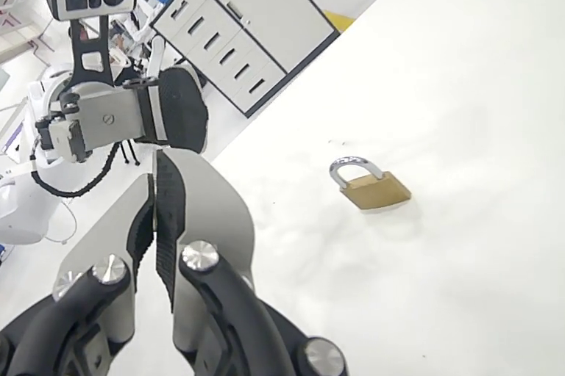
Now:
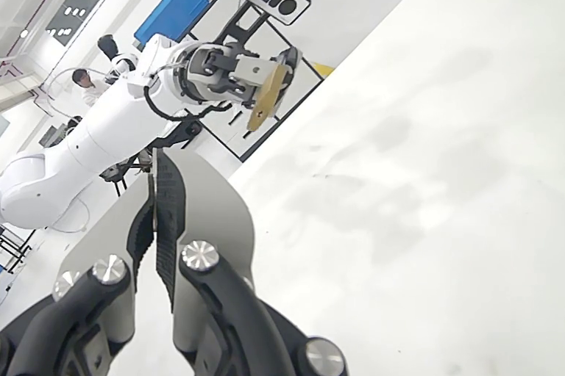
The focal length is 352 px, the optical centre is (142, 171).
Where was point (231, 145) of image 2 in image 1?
[236, 99]
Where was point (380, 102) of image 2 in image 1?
[407, 61]
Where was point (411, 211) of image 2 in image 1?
[437, 194]
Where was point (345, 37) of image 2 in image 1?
out of view
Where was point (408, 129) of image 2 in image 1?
[439, 95]
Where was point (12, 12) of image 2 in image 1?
out of view
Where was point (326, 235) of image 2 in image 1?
[336, 213]
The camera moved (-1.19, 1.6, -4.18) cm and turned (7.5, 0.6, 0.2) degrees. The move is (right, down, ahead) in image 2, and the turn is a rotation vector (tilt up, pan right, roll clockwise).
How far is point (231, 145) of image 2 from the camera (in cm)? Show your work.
Same point in image 1: (236, 99)
Lens distortion: small
Without the rotation = (236, 99) rotated by (-7.5, -0.6, -0.2) degrees = (230, 146)
Shift in x = 230 - 231 = -1 px, too small to triangulate
Depth by eye ≈ 248.5 cm
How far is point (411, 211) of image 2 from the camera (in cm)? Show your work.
Same point in image 1: (437, 194)
Lens distortion: too large to triangulate
Depth by eye ≈ 30.7 cm
